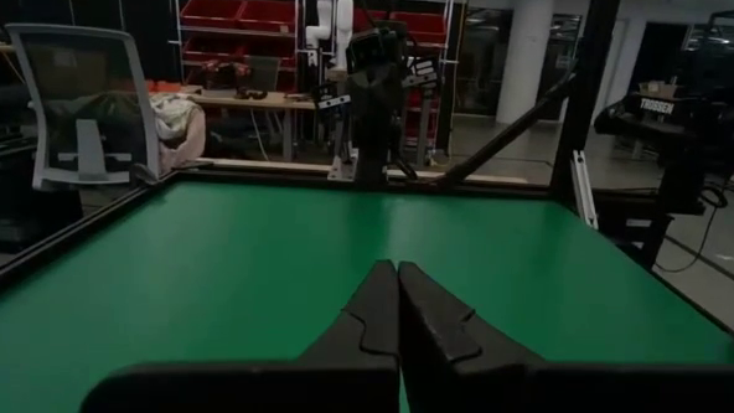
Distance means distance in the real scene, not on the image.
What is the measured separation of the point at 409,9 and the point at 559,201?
13.326 ft

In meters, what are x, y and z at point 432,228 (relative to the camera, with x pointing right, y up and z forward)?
(0.104, -0.036, 0.643)

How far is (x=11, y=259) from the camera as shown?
45.0cm

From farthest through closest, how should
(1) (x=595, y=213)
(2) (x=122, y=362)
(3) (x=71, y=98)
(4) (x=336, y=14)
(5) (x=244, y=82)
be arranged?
(5) (x=244, y=82), (4) (x=336, y=14), (3) (x=71, y=98), (1) (x=595, y=213), (2) (x=122, y=362)

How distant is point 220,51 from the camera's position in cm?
379.1

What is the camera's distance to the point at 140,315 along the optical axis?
0.39 m

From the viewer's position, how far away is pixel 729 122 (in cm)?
73.1

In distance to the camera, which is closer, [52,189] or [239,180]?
[239,180]

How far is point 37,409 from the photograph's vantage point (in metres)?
0.29

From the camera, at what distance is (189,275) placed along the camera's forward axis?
0.47 m

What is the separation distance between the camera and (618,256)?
58.8 centimetres

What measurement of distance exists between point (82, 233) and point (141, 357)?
0.28 meters

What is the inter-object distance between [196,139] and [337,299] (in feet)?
6.87

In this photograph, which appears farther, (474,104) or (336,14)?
(474,104)

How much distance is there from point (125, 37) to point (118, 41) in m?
0.04

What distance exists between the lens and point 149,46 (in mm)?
3995

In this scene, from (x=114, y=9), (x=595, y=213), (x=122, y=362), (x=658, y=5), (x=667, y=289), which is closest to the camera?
(x=122, y=362)

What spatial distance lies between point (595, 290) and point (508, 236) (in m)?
0.17

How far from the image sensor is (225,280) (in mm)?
462

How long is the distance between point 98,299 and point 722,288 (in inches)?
127.15

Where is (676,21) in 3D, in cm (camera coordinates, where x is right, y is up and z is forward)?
(370.7, 221.4, 476.7)

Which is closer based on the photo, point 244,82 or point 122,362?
point 122,362

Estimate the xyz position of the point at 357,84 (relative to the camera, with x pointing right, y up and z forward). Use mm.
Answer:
(-13, 170, 567)
